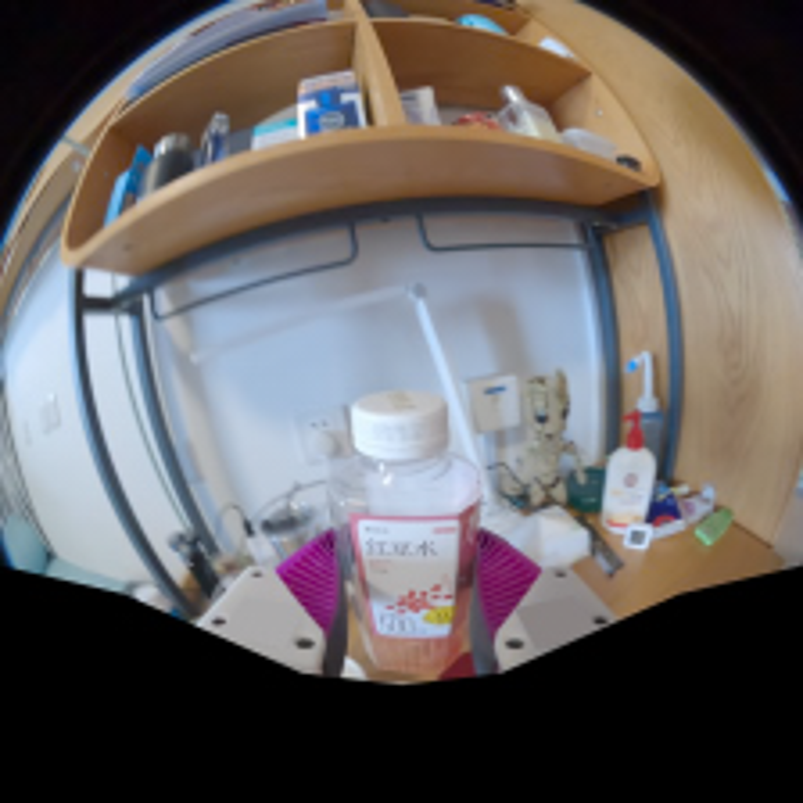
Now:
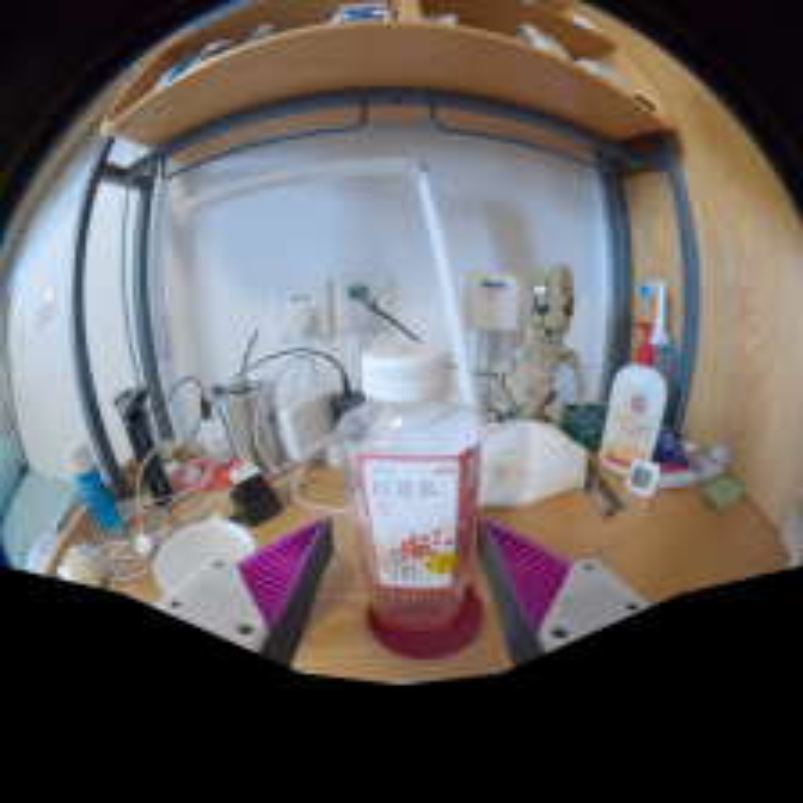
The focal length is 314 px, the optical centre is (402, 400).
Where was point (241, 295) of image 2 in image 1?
[263, 426]
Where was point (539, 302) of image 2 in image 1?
[539, 413]
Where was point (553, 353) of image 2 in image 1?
[555, 450]
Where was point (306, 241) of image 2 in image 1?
[316, 370]
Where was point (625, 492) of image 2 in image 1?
[624, 550]
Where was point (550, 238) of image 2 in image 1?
[539, 322]
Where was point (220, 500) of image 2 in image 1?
hidden
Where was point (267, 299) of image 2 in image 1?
[288, 428]
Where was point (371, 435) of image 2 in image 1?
moved
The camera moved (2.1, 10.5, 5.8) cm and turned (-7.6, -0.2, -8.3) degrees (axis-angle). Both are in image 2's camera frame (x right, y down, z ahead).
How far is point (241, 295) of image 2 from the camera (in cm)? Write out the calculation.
Same point in image 1: (263, 426)
Lens distortion: too large to triangulate
Estimated depth ≈ 41.2 cm
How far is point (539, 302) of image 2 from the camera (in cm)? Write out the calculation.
Same point in image 1: (539, 413)
Lens distortion: too large to triangulate
Estimated depth ≈ 32.5 cm
